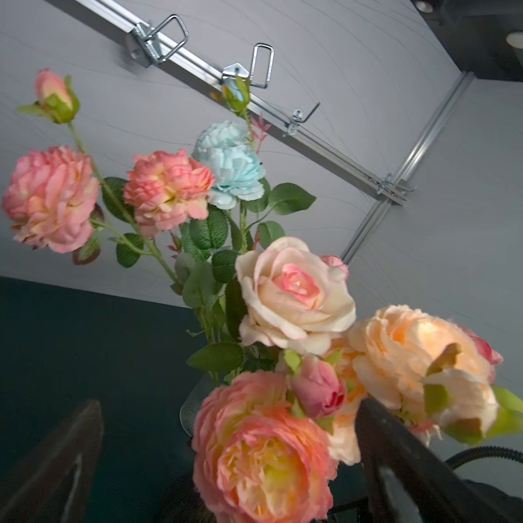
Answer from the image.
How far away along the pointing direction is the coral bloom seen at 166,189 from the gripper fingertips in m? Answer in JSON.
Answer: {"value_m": 0.159}
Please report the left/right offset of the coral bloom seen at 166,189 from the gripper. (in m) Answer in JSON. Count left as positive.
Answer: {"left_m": 0.047}
